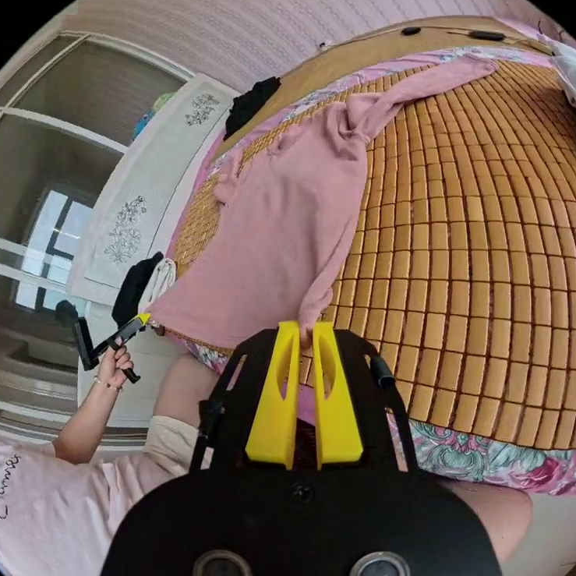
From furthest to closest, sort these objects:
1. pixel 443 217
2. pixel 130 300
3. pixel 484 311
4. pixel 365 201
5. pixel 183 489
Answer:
pixel 130 300, pixel 365 201, pixel 443 217, pixel 484 311, pixel 183 489

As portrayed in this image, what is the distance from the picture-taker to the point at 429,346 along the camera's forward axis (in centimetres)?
17.6

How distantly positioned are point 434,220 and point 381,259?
0.080 m

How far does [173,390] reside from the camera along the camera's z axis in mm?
421

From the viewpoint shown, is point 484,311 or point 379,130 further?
point 379,130

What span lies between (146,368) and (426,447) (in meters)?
1.440

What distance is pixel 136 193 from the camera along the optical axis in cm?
96.8

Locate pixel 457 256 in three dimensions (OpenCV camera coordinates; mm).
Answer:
(173, -39, 183)

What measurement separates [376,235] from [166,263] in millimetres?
733

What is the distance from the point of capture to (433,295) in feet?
0.623

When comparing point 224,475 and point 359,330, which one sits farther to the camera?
point 359,330

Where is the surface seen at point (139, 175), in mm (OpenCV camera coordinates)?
(-803, -631, 968)

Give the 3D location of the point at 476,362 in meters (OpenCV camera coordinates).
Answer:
(0.168, 0.060, 0.141)

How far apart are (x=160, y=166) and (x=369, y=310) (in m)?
1.354

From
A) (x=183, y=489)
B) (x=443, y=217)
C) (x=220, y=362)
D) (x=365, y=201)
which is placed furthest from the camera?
(x=220, y=362)

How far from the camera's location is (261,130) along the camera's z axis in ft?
2.506

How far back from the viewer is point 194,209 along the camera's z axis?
0.956 m

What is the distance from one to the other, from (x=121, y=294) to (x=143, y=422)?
0.938 meters

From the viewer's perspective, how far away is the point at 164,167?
1.051 metres

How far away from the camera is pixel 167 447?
0.285m

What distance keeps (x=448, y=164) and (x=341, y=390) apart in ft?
1.037

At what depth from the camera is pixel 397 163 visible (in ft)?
0.909

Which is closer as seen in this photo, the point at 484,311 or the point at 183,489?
the point at 183,489
